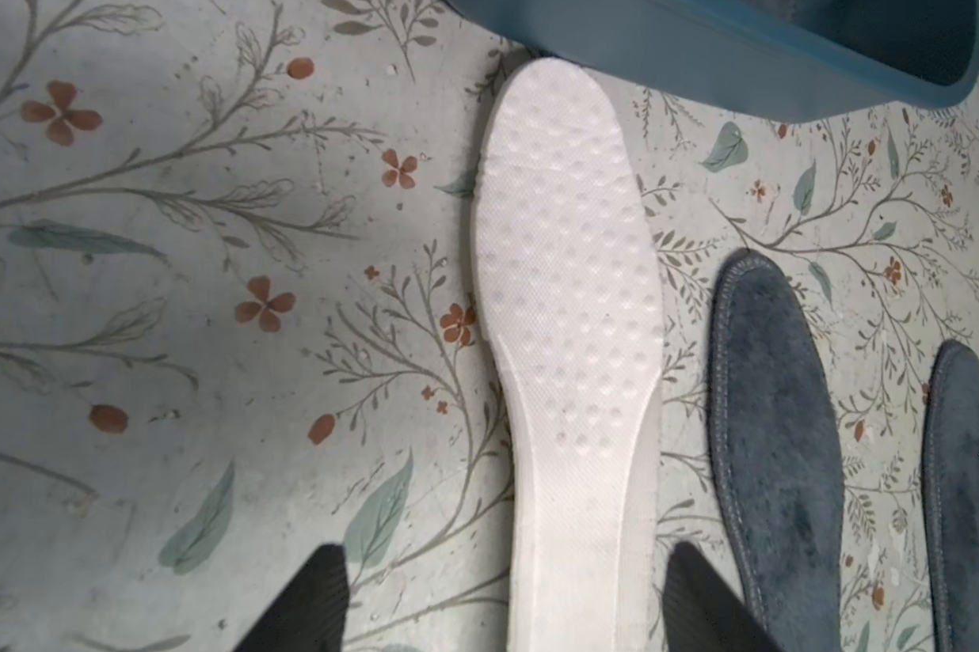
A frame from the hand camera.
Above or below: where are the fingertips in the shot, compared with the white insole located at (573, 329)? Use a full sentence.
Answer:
In the shot, the fingertips are below the white insole located at (573, 329).
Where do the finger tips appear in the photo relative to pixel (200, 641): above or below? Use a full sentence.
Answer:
The finger tips appear above pixel (200, 641) in the photo.
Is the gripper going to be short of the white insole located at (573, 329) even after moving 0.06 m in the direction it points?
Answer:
yes
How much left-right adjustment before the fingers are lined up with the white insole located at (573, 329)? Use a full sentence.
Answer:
Measured sideways from the fingers, the position of the white insole located at (573, 329) is 1.0 in to the right.
